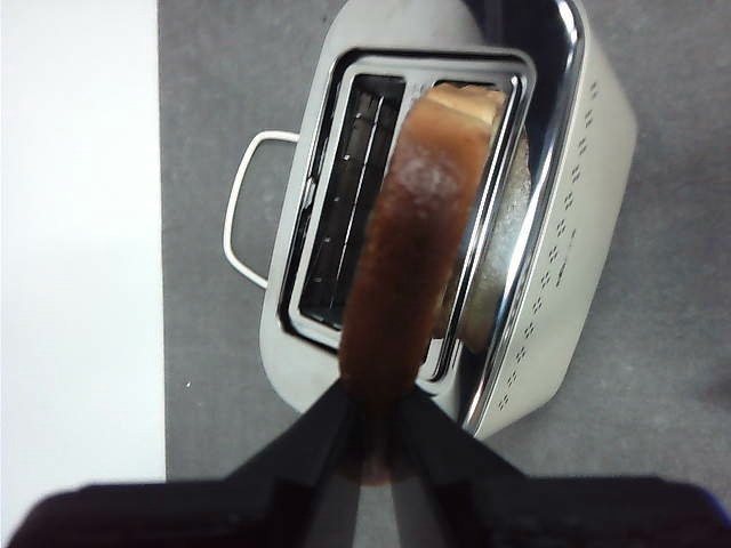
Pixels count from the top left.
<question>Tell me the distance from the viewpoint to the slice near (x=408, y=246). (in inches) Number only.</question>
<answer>3.7</answer>
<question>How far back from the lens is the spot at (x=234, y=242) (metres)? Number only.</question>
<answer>0.615</answer>
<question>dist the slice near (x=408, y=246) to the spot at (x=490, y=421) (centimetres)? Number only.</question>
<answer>19.7</answer>
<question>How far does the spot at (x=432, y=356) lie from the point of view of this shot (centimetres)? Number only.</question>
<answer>25.7</answer>
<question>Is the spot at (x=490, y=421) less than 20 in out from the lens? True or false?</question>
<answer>True</answer>
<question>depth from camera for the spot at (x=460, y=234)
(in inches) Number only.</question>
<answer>3.7</answer>
